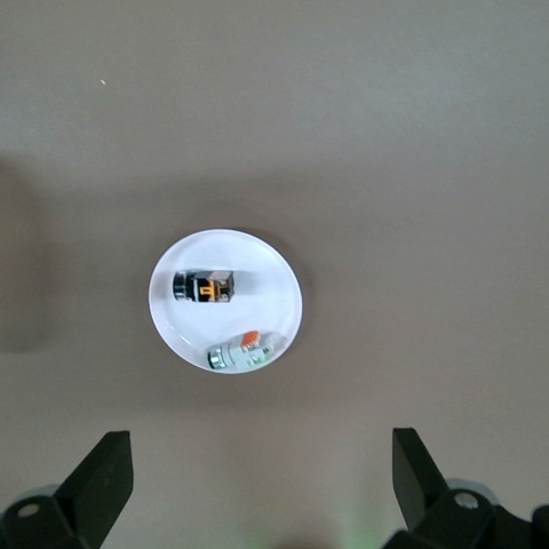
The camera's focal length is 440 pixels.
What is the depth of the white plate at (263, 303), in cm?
53.3
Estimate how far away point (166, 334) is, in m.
0.549
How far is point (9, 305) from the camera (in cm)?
56.9
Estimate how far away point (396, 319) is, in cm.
54.0
